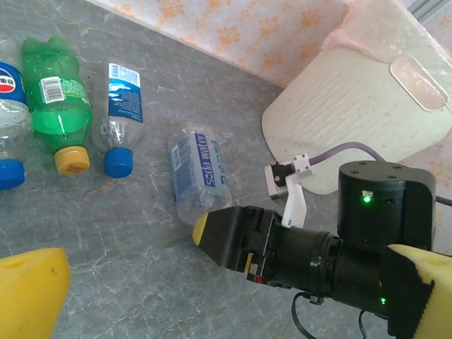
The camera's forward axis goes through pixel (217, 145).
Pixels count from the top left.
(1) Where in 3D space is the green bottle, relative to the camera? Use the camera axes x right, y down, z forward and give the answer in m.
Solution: (-0.155, -0.041, 0.309)
